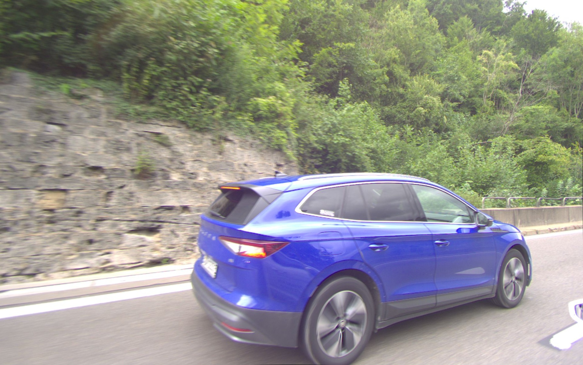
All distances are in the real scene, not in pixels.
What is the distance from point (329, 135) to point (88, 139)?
671 centimetres

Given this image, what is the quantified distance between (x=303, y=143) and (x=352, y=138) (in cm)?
168

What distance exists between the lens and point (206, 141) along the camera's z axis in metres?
6.75

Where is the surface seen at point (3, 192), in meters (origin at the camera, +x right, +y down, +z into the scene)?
(-4.61, 0.11, 4.75)

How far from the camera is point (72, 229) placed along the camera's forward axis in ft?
16.7

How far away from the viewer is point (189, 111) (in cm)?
670

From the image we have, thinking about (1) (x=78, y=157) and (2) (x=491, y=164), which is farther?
(2) (x=491, y=164)

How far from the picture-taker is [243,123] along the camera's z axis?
7307 mm

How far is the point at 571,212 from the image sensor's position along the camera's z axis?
14.2 metres

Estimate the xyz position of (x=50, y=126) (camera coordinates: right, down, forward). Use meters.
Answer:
(-4.35, -1.00, 5.35)

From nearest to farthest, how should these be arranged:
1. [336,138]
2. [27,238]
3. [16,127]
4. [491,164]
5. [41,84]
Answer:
[27,238] < [16,127] < [41,84] < [336,138] < [491,164]

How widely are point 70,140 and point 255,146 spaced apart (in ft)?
12.0

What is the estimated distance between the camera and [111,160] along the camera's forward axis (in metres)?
5.64

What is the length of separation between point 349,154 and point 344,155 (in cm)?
40

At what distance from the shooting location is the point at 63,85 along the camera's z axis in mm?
5683

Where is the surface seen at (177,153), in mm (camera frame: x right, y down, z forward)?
(-2448, -625, 6313)

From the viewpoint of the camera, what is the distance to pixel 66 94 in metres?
5.73

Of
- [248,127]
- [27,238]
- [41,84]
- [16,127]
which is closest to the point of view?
[27,238]

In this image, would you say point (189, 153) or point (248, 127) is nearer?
point (189, 153)

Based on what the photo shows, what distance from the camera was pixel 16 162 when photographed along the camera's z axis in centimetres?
492

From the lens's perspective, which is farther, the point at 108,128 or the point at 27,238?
the point at 108,128

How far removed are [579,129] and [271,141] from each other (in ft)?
158

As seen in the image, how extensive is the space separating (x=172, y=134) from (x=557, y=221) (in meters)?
15.2
